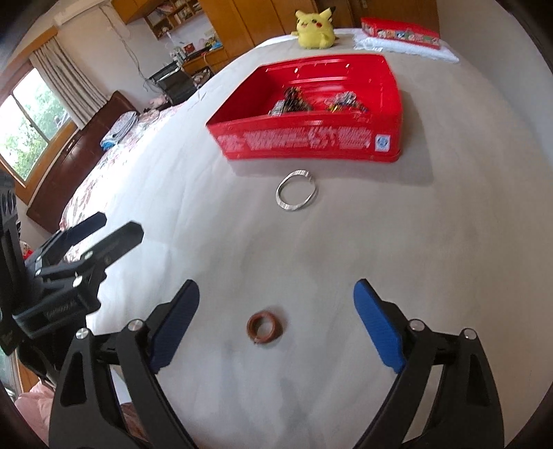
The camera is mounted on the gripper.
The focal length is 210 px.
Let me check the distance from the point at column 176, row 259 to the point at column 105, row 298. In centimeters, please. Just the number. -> 18.5
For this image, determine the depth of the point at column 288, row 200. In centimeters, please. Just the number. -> 23.4
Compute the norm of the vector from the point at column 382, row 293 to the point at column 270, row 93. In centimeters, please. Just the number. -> 41.8
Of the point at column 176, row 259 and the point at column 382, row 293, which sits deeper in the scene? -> point at column 176, row 259
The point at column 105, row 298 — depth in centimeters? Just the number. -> 25.8
